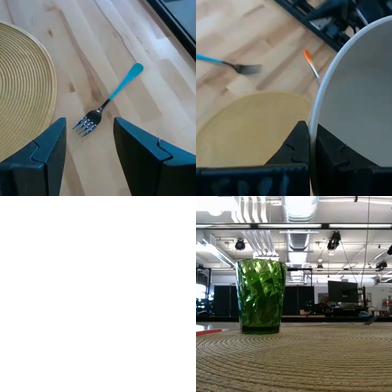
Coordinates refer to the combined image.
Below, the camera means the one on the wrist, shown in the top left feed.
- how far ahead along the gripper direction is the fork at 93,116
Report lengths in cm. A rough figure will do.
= 17
